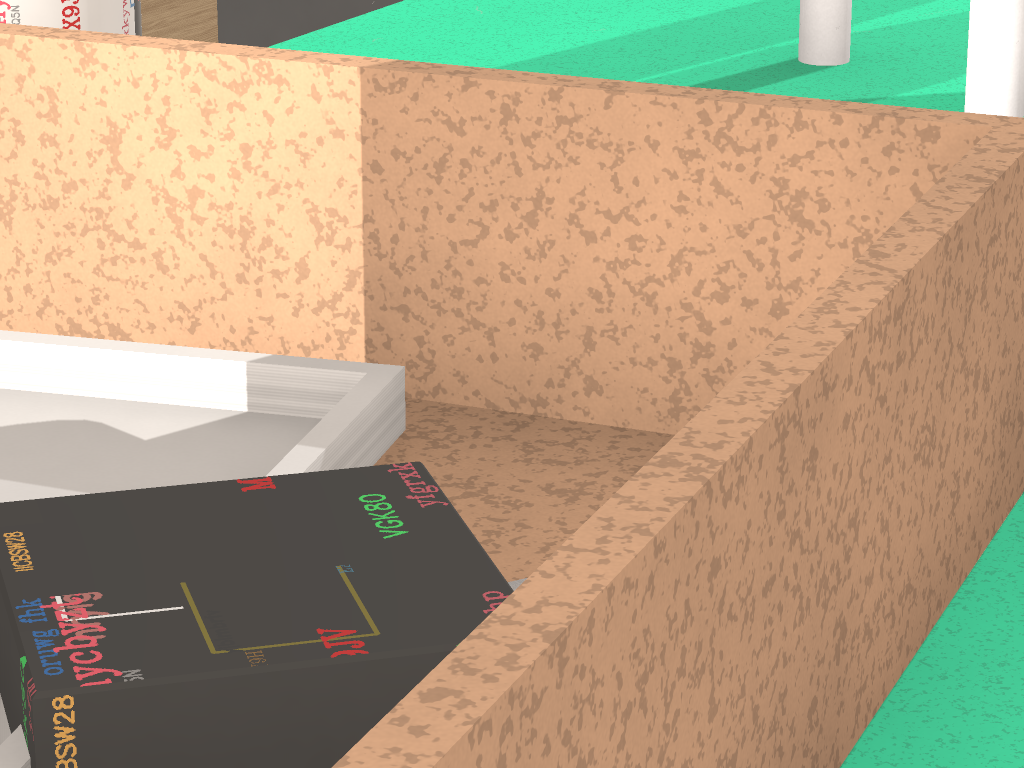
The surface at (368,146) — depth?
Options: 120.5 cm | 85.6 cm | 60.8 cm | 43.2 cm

60.8 cm

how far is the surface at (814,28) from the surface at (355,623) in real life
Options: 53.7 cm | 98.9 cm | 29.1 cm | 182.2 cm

53.7 cm

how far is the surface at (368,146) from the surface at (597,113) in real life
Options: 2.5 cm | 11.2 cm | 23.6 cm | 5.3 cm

5.3 cm

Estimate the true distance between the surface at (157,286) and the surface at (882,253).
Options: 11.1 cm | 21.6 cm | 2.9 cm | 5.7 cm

21.6 cm

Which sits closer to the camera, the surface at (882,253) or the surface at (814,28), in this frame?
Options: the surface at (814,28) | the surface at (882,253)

the surface at (882,253)

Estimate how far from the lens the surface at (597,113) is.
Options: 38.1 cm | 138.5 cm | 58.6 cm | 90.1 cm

58.6 cm

